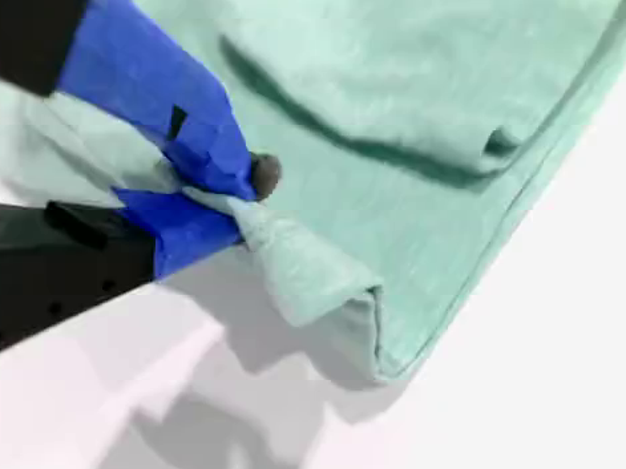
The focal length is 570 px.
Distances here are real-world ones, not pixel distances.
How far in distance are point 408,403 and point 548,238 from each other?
53 mm

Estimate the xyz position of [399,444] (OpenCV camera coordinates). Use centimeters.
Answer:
(1.9, 5.2, 13.0)

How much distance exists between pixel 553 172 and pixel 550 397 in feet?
0.18

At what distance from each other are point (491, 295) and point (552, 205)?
1.08 inches

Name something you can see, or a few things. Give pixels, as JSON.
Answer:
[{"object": "t-shirt", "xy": [411, 81]}]

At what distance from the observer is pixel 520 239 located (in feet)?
0.44

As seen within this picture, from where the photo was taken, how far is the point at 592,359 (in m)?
0.12

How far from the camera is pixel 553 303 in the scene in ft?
0.42

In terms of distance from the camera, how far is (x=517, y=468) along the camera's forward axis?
0.12m

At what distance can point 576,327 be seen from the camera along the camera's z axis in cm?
12.5

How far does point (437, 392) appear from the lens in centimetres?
13.0

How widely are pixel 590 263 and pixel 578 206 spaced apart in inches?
0.59

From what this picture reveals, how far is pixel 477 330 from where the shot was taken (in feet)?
0.43

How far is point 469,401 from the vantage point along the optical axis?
127 mm

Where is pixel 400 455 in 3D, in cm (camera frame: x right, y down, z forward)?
(2.0, 5.4, 12.9)
